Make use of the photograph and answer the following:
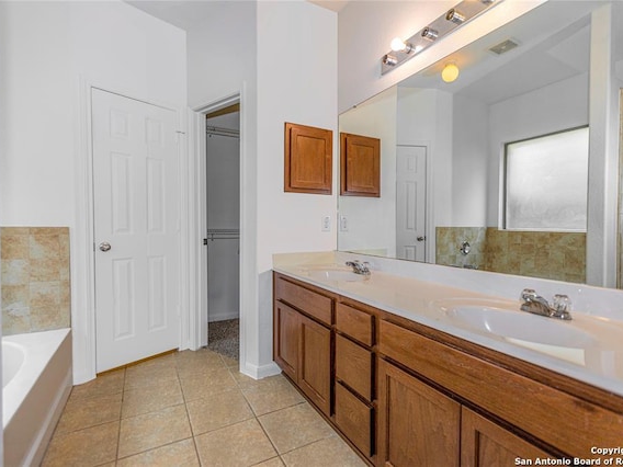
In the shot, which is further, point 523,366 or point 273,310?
point 273,310

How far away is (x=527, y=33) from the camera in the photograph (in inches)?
51.4

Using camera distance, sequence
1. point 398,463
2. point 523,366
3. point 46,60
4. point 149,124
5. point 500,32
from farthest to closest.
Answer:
point 149,124 > point 46,60 > point 500,32 > point 398,463 > point 523,366

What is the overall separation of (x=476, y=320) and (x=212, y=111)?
241cm

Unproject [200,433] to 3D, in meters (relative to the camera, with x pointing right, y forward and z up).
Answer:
(-0.57, 1.66, -1.02)

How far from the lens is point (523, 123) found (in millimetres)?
1330

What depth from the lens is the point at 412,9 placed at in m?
1.83

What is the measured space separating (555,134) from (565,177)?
16 cm

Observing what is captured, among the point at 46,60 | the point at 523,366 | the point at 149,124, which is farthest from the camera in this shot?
the point at 149,124

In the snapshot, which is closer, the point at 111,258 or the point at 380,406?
the point at 380,406

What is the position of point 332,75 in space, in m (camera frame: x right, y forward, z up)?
(0.16, 2.50, 1.21)

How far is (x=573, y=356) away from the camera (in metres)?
0.71

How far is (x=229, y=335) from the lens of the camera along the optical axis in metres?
3.13

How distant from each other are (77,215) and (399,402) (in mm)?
2262

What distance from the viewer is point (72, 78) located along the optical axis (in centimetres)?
217

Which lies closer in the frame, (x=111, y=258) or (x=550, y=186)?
(x=550, y=186)

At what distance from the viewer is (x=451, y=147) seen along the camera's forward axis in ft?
5.34

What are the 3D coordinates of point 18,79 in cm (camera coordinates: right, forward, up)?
(-179, 199, 94)

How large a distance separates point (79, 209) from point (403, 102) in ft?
7.23

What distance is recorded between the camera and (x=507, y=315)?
113cm

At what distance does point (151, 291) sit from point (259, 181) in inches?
49.9

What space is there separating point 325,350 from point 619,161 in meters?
1.37

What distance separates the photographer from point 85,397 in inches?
79.2
